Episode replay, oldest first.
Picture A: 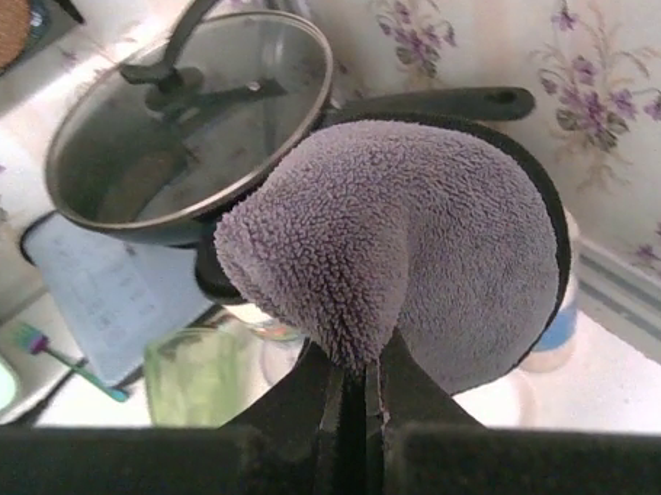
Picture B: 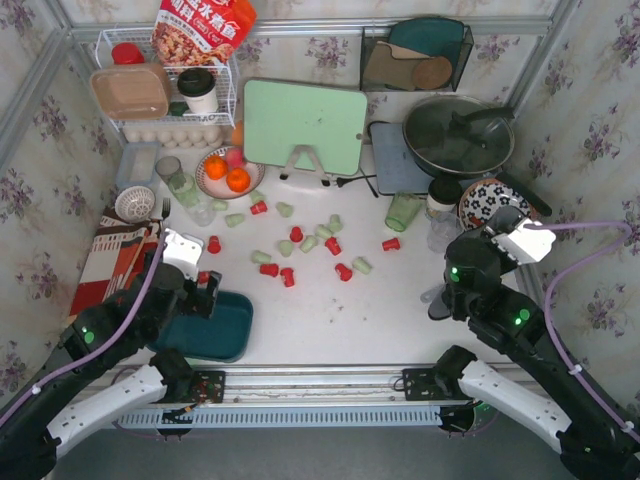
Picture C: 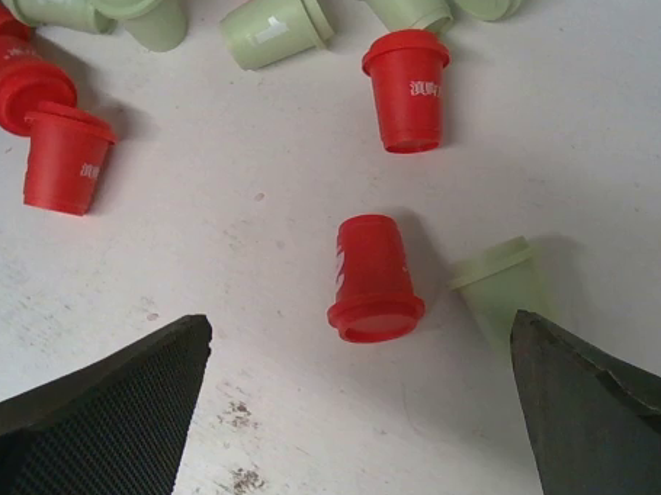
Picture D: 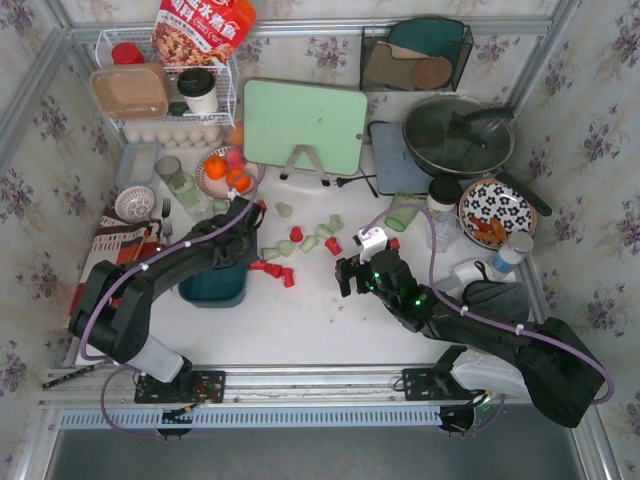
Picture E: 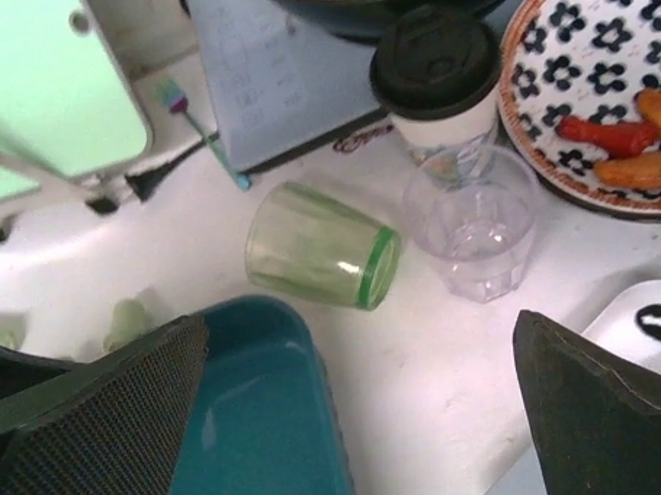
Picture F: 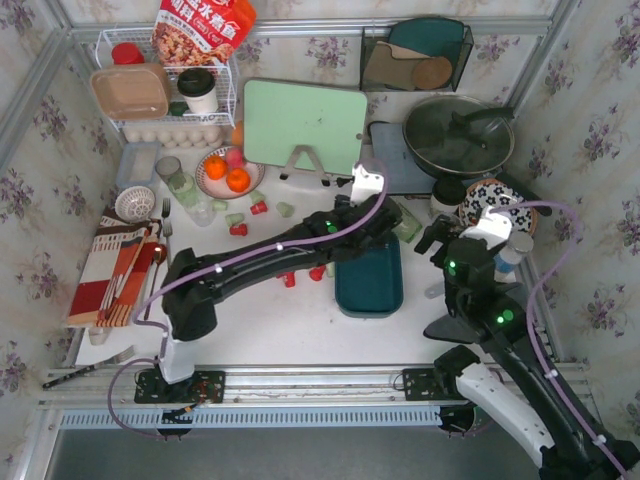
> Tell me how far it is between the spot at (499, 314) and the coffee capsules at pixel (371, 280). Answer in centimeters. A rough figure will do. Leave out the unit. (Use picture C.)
5
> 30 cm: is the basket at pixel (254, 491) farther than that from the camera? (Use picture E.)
Yes.
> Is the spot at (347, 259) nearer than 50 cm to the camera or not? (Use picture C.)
Yes.
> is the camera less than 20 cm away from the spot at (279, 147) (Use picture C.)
No.
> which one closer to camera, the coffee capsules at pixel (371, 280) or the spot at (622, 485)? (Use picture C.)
spot at (622, 485)
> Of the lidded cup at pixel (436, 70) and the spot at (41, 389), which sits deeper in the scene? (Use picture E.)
lidded cup at pixel (436, 70)
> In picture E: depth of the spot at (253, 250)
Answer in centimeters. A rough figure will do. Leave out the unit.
41
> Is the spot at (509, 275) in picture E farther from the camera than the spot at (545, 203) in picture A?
Yes.
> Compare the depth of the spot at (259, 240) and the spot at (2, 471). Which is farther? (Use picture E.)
spot at (259, 240)
